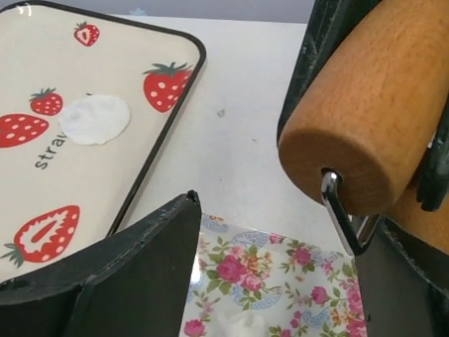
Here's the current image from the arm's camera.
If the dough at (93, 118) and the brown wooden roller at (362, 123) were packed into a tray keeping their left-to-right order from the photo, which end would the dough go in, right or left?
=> Left
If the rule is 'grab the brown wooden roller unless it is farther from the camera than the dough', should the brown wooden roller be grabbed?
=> Yes
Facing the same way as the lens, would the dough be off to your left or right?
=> Left
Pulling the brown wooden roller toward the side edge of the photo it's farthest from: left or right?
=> Left
